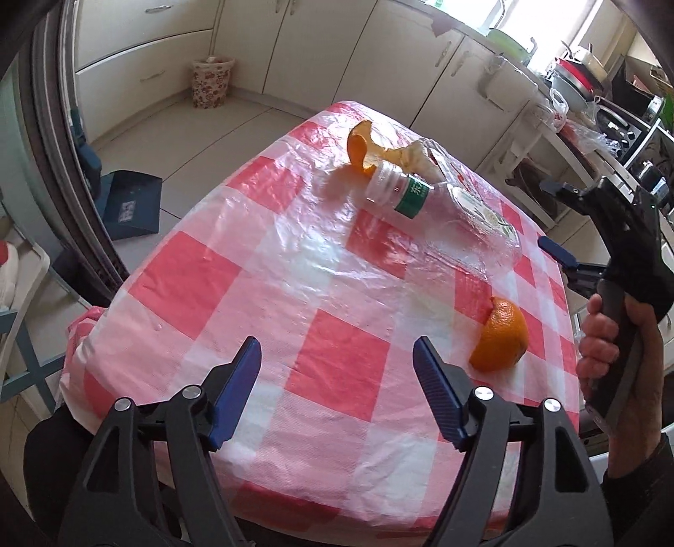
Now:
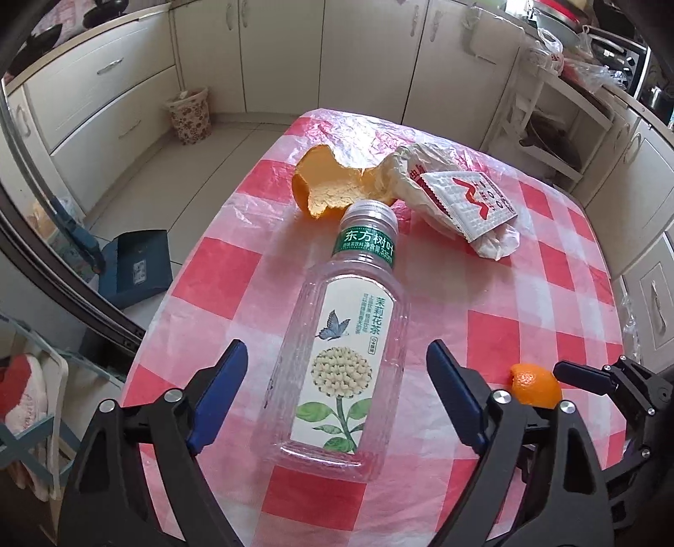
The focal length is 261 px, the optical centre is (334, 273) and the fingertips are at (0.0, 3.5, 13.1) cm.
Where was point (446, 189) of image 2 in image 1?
[453, 178]
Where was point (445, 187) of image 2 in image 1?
[453, 176]
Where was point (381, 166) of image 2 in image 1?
[409, 147]
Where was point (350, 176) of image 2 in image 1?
[377, 151]
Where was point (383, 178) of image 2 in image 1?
[409, 155]
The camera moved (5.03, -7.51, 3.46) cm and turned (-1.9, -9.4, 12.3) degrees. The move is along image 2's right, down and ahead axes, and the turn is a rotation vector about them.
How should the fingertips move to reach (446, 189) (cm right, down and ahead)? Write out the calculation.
In image 1: (453, 178)
Lens distortion: too large to triangulate
Estimated depth: about 19.3 cm
Right of the camera: about 9.3 cm
Down from the camera: about -6.9 cm
Offset = (right, down, depth) - fingertips = (9.3, -6.9, 19.3) - (0.0, 3.5, 13.1) = (9.3, -10.4, 6.2) cm
Between the fingers? no
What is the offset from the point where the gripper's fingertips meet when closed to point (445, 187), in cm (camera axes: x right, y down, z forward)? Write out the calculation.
In image 1: (453, 176)
Lens distortion: too large to triangulate
Estimated depth: about 19.4 cm
Right of the camera: about 9.2 cm
Down from the camera: about -7.1 cm
Offset = (right, down, depth) - fingertips = (9.2, -7.1, 19.4) - (0.0, 3.5, 13.1) = (9.2, -10.6, 6.3) cm
Between the fingers? no
